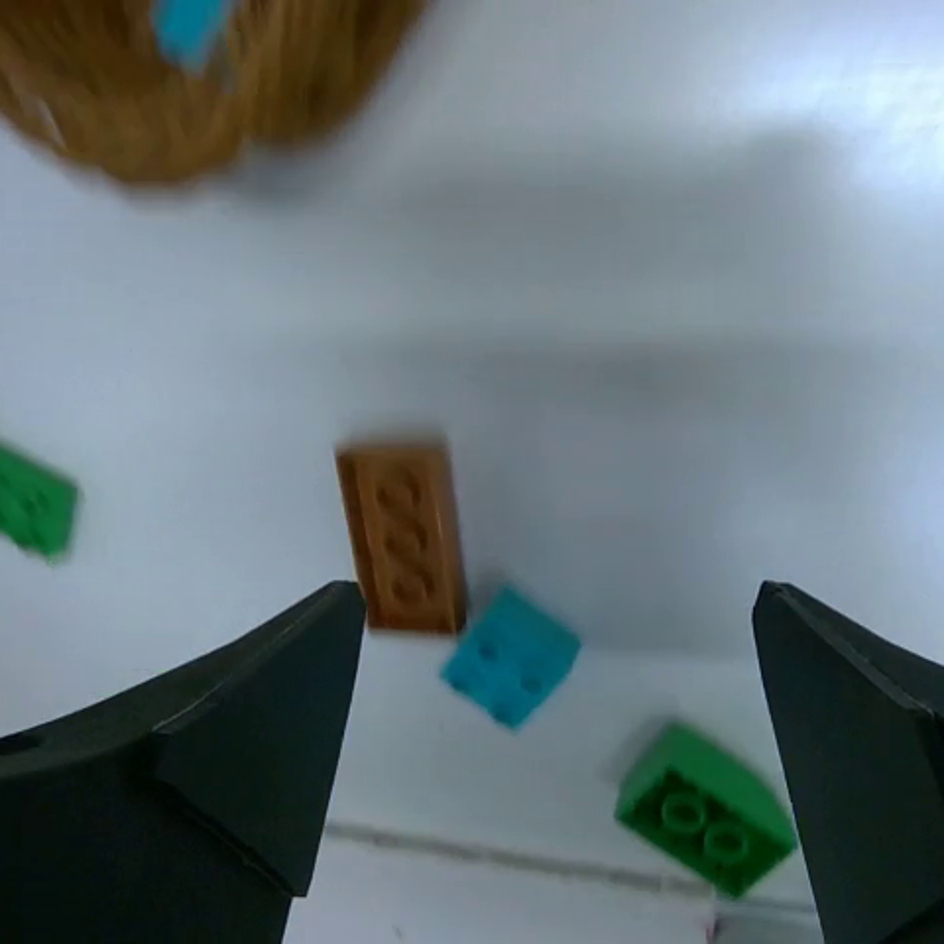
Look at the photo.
Checking alignment with the green two-by-four brick near (x=689, y=797): does the arm go left or right?
[A] left
[B] right
B
Could you estimate how far the small brown brick near (x=396, y=482) is from the fingertips of the gripper?
[A] 5.3 centimetres
[B] 10.5 centimetres
B
Find the depth of the green two-by-four brick near (x=689, y=797).
[A] 79.6 centimetres
[B] 145.6 centimetres
[C] 43.5 centimetres
[D] 23.8 centimetres
D
